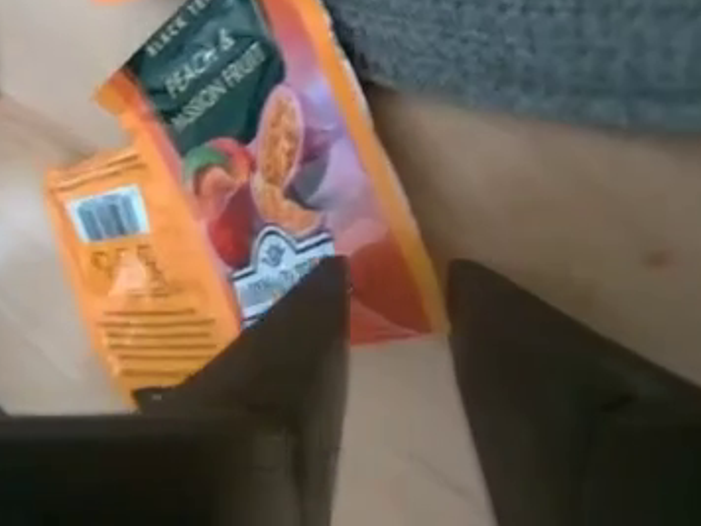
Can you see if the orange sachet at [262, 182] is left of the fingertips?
Yes.
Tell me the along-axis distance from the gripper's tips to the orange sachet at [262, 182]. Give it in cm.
2.2
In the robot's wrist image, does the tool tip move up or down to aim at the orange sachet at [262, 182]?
up
